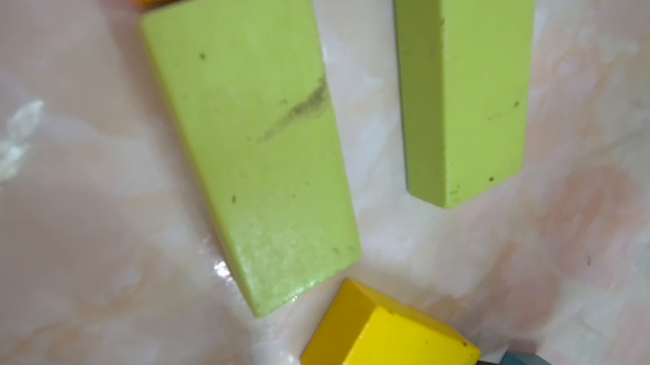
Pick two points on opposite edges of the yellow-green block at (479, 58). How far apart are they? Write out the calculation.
Real span: about 3.3 cm
Edges: (399, 63), (530, 55)
Span in the image = sqrt((530 - 399)^2 + (63 - 55)^2) = 131 px
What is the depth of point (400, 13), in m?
0.083
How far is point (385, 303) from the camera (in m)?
0.102
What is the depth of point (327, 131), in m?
0.071
